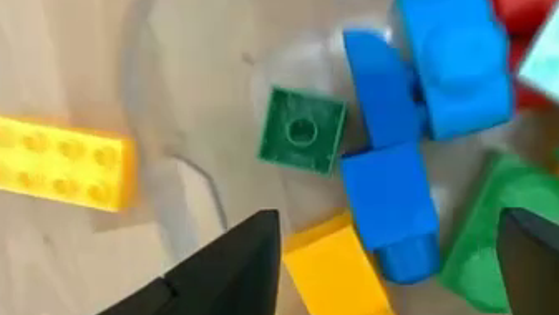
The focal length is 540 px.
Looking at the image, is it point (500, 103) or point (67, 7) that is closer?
point (500, 103)

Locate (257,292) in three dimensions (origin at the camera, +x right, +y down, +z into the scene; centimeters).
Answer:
(-0.3, 2.1, 8.6)

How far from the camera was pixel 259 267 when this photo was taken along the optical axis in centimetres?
8.6

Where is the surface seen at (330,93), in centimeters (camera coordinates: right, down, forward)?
(2.4, -2.9, 24.3)

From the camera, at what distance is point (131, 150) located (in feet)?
0.82

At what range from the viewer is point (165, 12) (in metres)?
0.25

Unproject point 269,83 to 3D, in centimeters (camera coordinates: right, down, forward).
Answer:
(-0.4, -3.4, 24.7)

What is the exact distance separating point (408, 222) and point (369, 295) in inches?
1.35

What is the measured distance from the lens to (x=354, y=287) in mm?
217

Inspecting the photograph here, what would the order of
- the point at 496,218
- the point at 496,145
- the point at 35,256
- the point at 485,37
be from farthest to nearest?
the point at 35,256
the point at 496,145
the point at 496,218
the point at 485,37

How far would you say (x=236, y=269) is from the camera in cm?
7.7

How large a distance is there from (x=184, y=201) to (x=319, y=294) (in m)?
0.08

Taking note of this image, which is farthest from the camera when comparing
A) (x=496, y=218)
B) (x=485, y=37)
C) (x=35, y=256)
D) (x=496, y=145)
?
(x=35, y=256)

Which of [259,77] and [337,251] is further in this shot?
[259,77]

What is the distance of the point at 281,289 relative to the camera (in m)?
0.26

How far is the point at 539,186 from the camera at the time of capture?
0.626ft

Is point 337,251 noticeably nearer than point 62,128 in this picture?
Yes

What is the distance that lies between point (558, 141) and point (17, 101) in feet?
0.82

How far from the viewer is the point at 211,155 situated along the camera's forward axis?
0.25m

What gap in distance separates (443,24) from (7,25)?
200mm

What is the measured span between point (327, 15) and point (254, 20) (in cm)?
3.3

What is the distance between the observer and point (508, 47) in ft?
0.65

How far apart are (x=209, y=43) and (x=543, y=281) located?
196 millimetres
